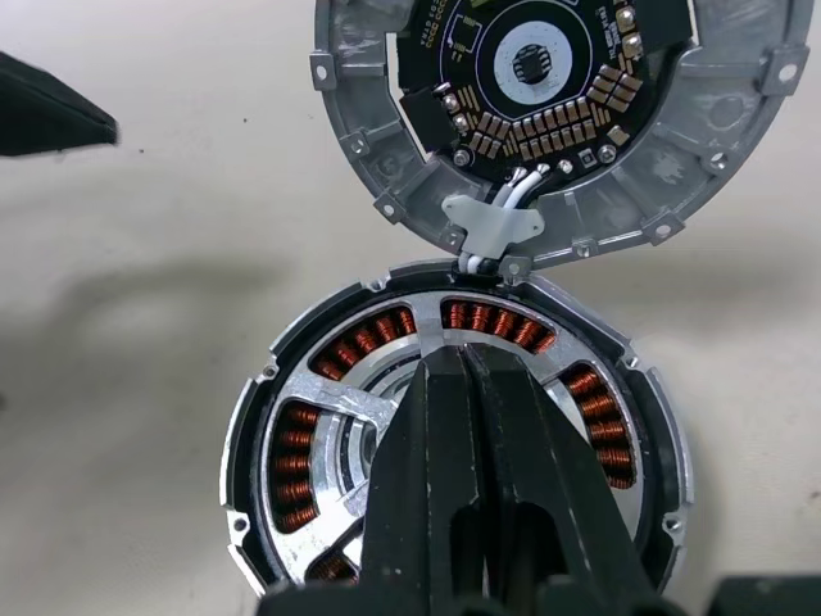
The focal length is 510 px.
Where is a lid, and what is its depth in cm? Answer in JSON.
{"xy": [629, 108], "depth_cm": 10.0}
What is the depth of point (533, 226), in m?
0.114
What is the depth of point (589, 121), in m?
0.103
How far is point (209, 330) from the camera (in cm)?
15.2
